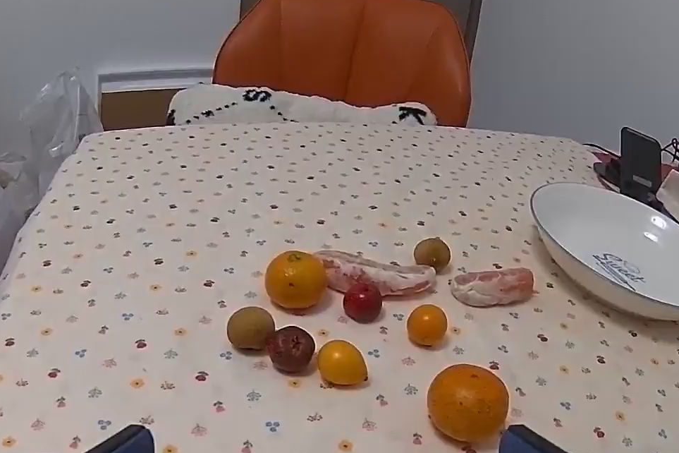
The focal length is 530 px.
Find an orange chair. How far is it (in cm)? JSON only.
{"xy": [345, 53], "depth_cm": 92.0}
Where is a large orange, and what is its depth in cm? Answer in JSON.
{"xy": [467, 402], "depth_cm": 25.2}
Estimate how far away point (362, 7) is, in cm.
89.4
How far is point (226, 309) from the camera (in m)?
0.336
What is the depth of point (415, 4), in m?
0.869
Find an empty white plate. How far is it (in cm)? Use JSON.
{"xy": [632, 250], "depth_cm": 45.5}
